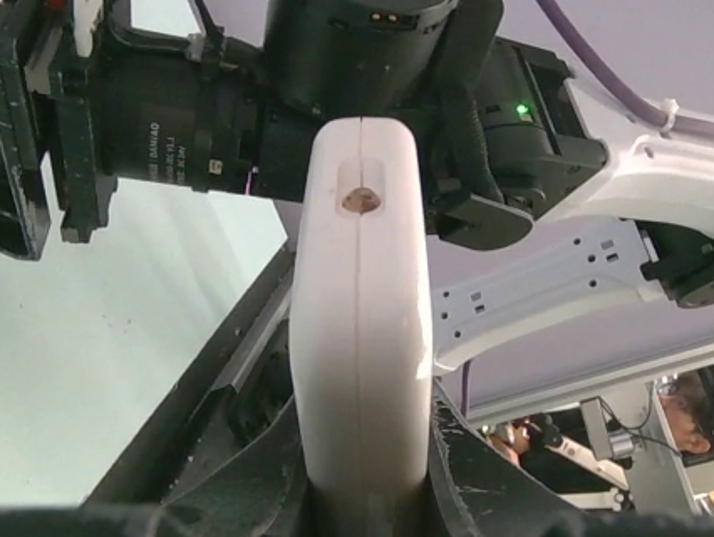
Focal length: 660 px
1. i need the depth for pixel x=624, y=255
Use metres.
0.451 m
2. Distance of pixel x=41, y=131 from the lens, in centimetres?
22.8 cm
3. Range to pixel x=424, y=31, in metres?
0.198 m
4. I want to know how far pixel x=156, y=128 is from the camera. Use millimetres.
239 mm
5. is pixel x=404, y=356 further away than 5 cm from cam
yes
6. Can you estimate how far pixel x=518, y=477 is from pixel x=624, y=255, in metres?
0.400 m
